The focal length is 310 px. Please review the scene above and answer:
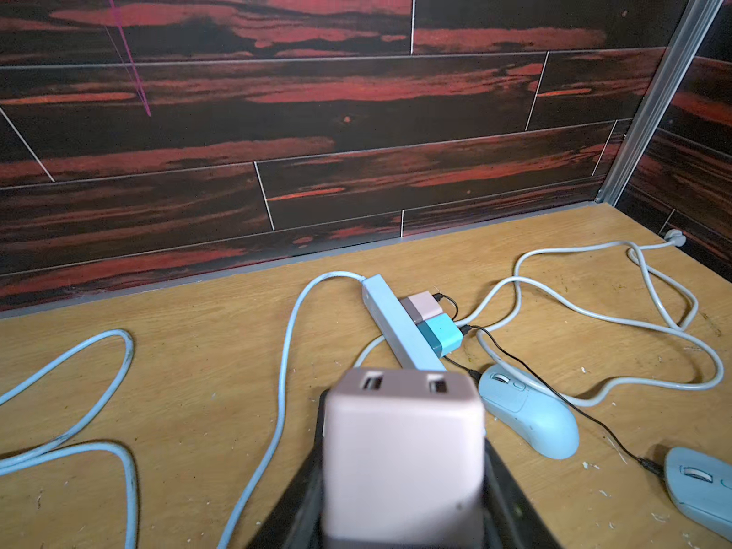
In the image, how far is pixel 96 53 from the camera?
33.2 centimetres

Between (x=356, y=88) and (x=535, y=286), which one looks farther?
(x=535, y=286)

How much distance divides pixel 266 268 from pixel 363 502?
470 millimetres

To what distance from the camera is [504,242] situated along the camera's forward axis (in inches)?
21.11

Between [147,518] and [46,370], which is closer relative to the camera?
[147,518]

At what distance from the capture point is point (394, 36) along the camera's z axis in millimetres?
379

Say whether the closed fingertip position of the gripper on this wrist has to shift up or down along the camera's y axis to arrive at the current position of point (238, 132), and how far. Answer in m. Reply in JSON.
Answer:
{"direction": "up", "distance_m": 0.217}

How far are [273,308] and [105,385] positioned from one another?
193 millimetres

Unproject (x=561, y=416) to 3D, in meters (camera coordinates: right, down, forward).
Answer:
(0.193, 0.131, 0.285)

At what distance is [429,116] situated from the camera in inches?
17.74

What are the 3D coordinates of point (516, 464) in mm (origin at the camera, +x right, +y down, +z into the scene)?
(150, 176, 291)

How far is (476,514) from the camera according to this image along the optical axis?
6.8cm

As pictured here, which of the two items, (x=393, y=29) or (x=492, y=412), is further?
(x=393, y=29)

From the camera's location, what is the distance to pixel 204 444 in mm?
326

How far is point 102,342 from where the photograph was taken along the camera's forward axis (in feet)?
1.394

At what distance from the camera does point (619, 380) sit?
0.337 meters

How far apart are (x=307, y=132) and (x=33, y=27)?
0.249 m

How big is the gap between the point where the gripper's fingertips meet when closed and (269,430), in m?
0.279

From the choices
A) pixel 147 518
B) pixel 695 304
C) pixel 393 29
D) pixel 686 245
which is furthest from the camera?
pixel 686 245

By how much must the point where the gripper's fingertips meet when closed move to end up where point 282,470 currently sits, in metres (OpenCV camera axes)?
(-0.088, 0.124, 0.208)

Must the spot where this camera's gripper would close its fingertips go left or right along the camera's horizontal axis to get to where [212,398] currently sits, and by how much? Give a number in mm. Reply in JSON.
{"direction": "left", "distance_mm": 177}

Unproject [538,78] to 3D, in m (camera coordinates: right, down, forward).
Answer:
(0.269, -0.286, 0.457)

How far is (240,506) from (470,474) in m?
0.287

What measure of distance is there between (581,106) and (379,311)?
19.59 inches

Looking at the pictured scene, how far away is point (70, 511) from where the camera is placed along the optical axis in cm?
29.4

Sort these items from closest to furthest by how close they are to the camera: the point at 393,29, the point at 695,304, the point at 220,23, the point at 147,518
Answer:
the point at 147,518 < the point at 220,23 < the point at 393,29 < the point at 695,304

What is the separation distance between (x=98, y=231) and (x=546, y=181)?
735 millimetres
